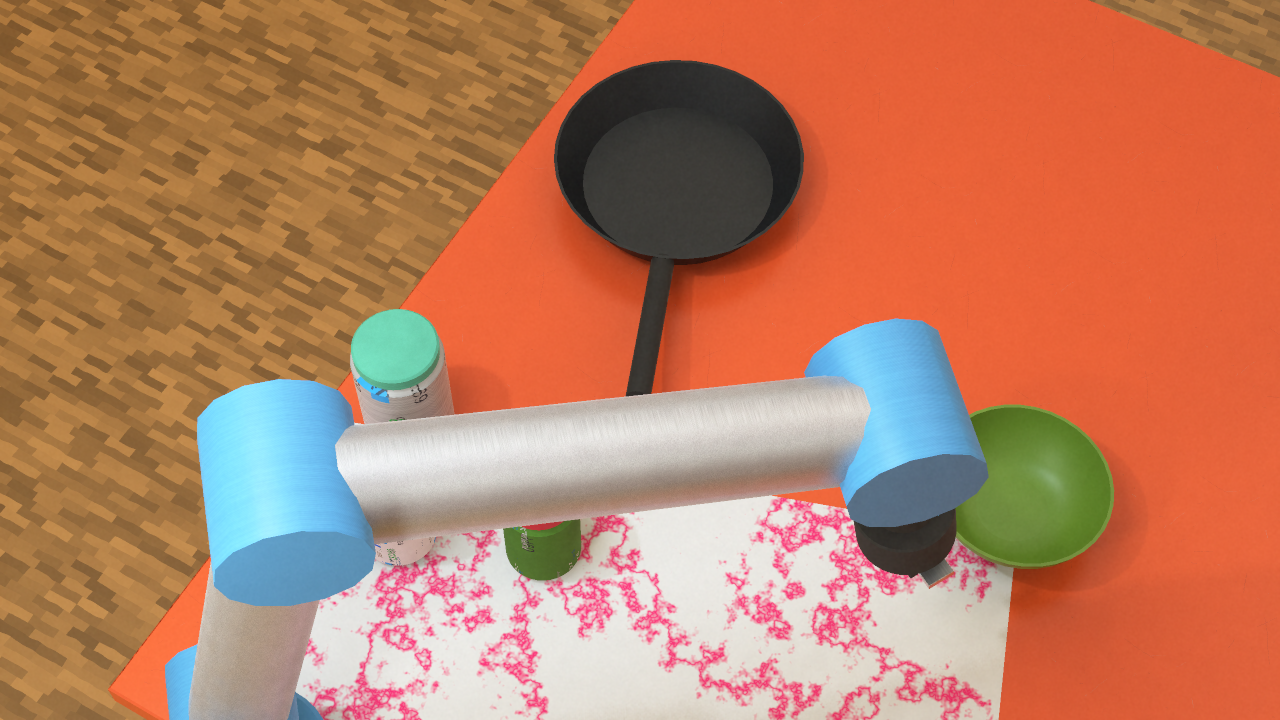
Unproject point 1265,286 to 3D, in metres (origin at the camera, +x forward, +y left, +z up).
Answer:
(1.764, -0.593, 0.070)

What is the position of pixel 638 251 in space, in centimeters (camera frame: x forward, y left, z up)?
(172.7, 0.1, 10.1)

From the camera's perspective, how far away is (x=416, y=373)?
1553mm

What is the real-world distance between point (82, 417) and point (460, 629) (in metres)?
1.360

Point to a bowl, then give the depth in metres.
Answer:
[1035,489], 1.645 metres

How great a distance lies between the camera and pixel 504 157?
3.007 m

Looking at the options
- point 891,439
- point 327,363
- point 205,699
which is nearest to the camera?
point 891,439

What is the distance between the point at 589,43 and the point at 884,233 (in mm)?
1438

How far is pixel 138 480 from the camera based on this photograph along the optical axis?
2.697 m

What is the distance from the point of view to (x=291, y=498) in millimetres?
1084

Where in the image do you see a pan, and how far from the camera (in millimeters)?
[676, 173], 1825 millimeters

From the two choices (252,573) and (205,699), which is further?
(205,699)

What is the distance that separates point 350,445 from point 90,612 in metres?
1.607

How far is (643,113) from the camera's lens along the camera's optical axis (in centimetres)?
186.5

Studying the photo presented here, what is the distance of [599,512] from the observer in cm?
117.6

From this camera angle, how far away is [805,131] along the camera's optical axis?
185.9 cm

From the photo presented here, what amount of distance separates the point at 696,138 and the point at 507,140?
1.216m

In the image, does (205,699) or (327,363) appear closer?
(205,699)

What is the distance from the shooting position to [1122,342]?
1.730 m
